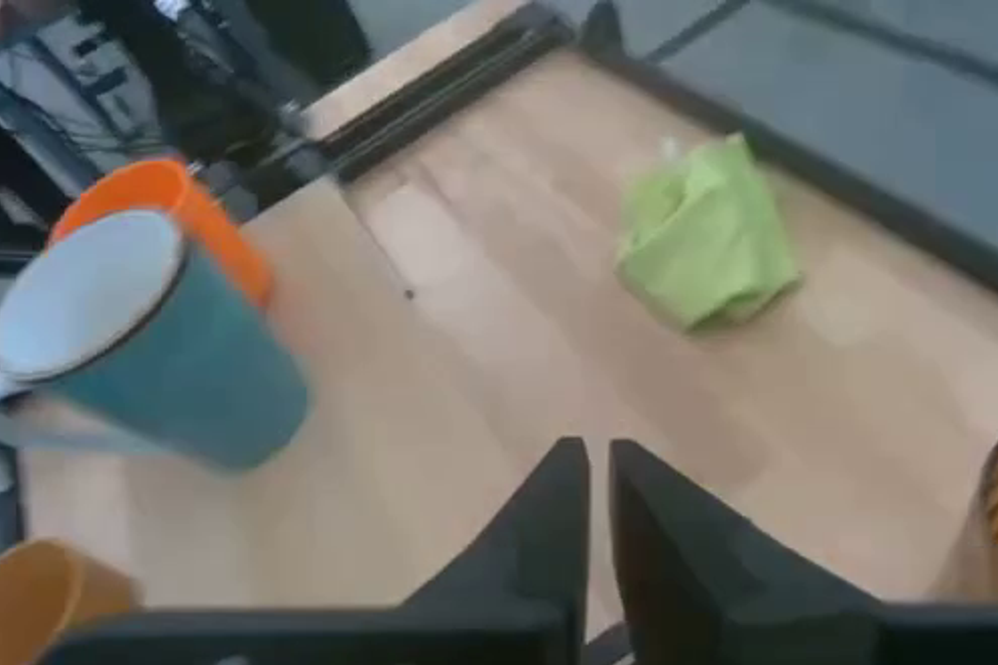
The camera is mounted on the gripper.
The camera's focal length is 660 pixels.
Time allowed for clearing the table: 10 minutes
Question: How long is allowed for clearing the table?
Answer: 10 minutes

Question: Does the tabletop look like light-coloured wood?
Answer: Yes, the tabletop looks like light-coloured wood.

Question: Which horizontal and vertical shift centers the end effector on the small orange mug at 186,202?
Answer: 8.1 inches to the left and 0.5 inches up, roughly.

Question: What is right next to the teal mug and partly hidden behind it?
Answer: a bright orange cup

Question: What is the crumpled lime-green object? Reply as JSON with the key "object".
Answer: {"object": "cloth"}

